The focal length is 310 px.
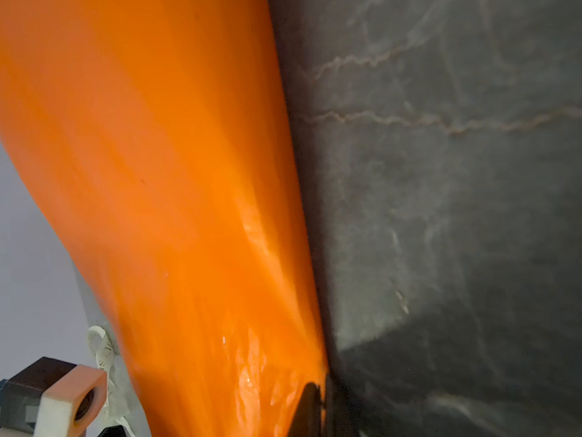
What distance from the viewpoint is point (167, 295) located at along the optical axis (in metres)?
0.143

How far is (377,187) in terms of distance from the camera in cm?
6.9

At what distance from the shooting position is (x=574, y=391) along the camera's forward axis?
47 mm

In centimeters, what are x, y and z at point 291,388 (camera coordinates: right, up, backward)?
(0.1, -5.6, -10.7)

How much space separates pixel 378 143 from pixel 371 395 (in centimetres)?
6.5

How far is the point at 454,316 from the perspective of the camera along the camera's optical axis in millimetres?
61

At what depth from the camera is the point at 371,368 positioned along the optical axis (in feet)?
0.269

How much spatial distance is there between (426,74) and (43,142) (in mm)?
181

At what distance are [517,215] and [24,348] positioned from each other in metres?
0.888

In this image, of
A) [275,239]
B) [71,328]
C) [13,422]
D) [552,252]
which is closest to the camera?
[552,252]

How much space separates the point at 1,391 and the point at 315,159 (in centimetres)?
23.6

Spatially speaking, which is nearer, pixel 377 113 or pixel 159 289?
pixel 377 113

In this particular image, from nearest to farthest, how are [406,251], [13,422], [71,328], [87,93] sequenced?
[406,251], [87,93], [13,422], [71,328]

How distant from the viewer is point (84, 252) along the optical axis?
0.210 m

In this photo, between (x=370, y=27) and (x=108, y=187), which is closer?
(x=370, y=27)

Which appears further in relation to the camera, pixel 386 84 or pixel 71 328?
pixel 71 328

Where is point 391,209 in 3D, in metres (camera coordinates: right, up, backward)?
(0.023, 0.002, -0.068)

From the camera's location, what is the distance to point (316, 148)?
80 mm

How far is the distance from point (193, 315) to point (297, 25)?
4.19 inches

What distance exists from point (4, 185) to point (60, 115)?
2.224 ft

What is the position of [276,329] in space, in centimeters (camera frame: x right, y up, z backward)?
(-0.4, -3.5, -10.3)

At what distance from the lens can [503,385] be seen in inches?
2.18

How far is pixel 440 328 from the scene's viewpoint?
64 mm
